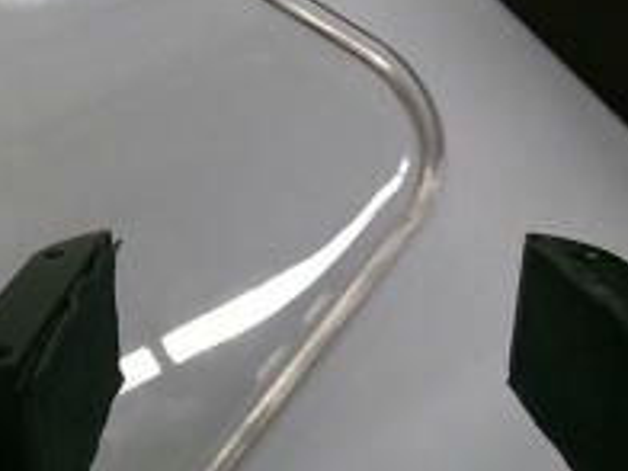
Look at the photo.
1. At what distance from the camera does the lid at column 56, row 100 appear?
18.7 cm.
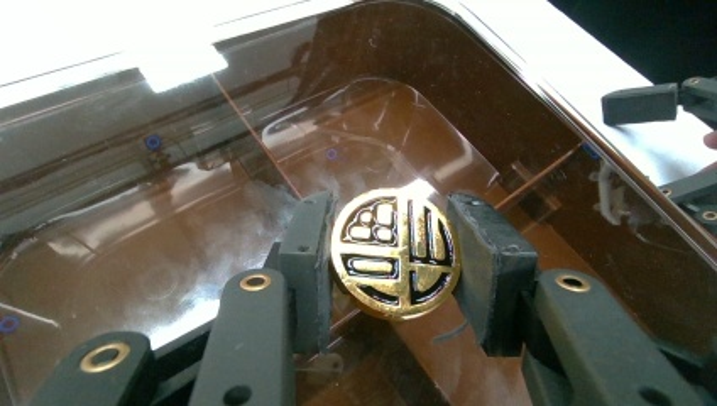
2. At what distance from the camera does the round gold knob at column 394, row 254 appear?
9.3 cm.
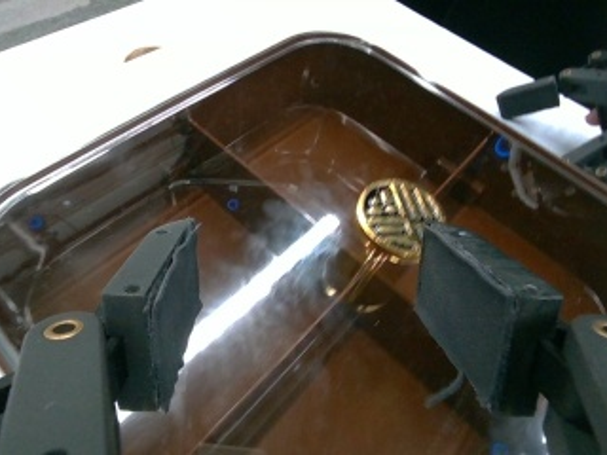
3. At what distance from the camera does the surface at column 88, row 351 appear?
5.9 cm.
